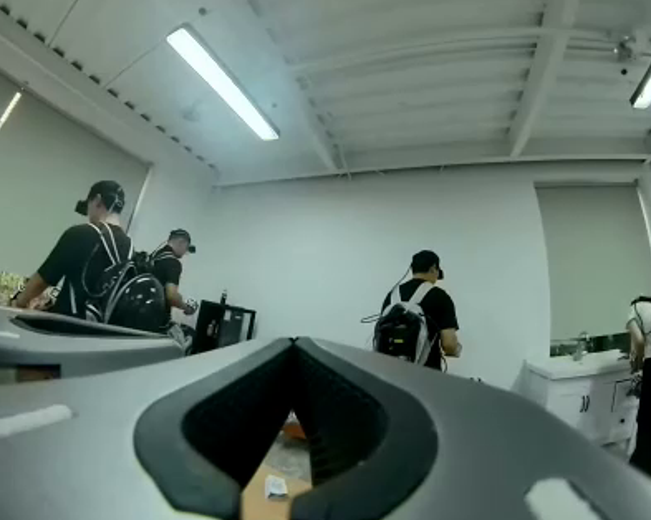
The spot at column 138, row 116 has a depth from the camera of 2003 millimetres.
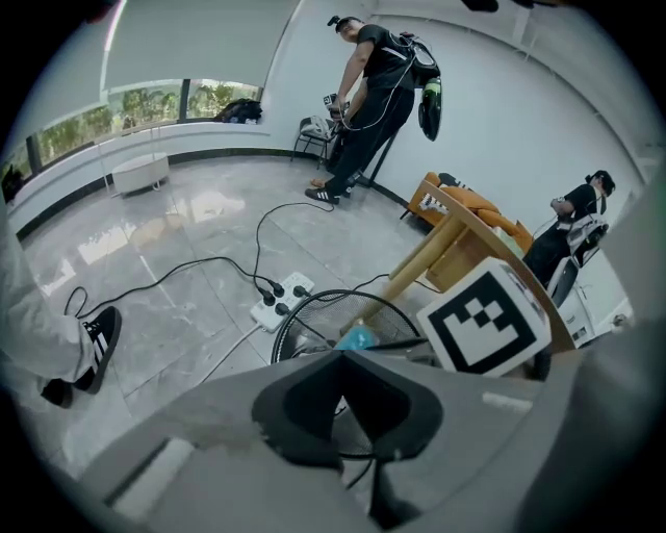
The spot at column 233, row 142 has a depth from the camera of 1225 millimetres.
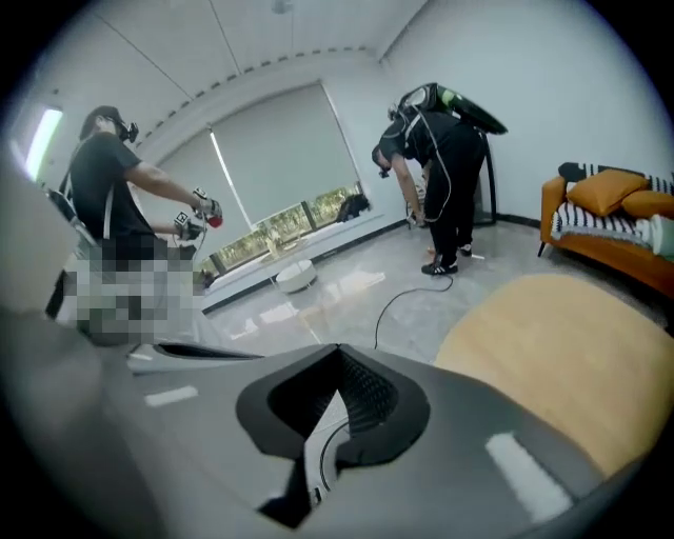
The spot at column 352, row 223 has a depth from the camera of 2162 millimetres.
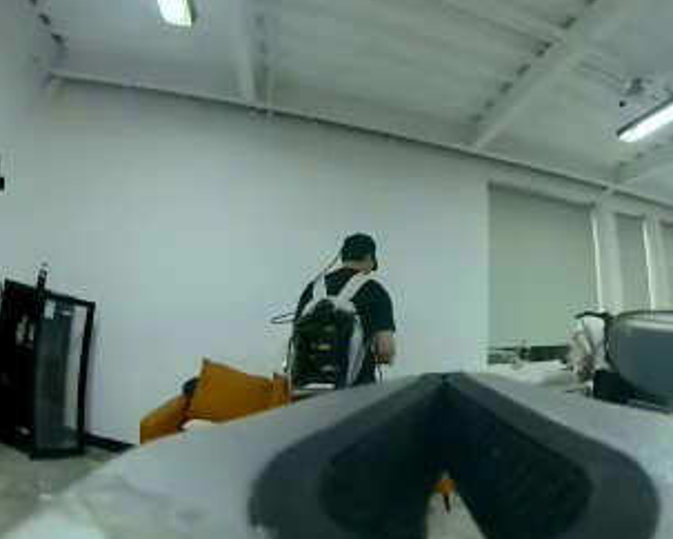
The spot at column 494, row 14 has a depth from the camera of 1310 millimetres.
